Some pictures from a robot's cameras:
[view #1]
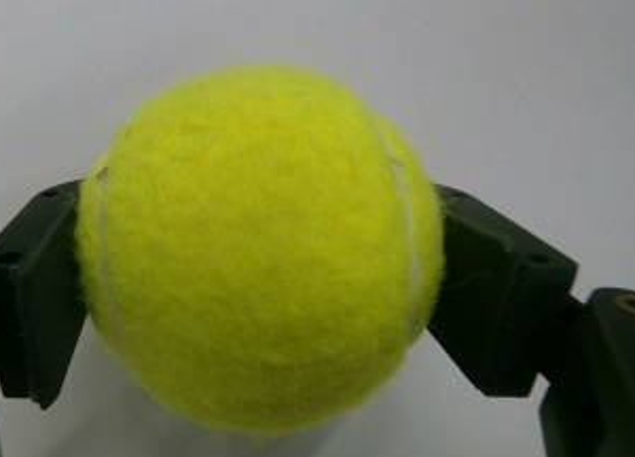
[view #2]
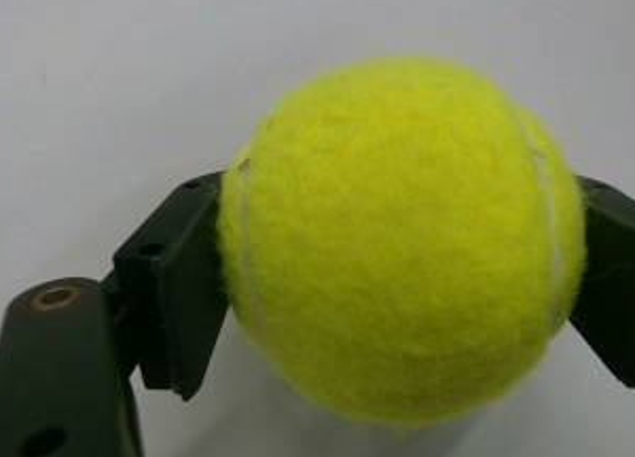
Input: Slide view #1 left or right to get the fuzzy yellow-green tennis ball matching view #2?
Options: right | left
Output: right
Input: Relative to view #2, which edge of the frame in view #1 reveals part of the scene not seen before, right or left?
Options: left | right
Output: right
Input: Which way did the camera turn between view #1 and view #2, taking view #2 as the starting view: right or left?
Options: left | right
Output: right
